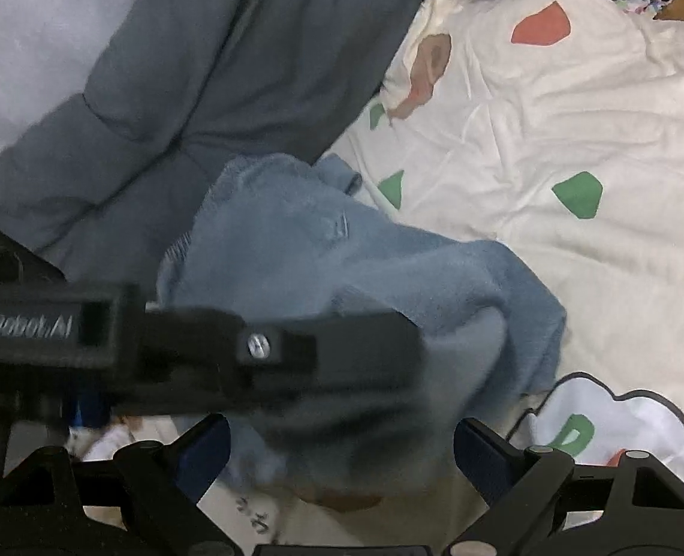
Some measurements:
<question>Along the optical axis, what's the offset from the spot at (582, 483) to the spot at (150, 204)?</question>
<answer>My estimate is 22.4 inches.</answer>
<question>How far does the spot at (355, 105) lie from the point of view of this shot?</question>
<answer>It's 24.0 inches away.</answer>
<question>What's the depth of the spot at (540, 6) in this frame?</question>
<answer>The depth is 15.0 inches.</answer>
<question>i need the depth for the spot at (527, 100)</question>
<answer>The depth is 15.1 inches.</answer>
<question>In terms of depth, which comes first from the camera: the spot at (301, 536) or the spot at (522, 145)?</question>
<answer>It's the spot at (301, 536).</answer>
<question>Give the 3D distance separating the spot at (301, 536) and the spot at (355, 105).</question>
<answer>Just about 21.5 inches.</answer>
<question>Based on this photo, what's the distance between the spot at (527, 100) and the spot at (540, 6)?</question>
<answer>About 5.0 inches, straight-line.</answer>
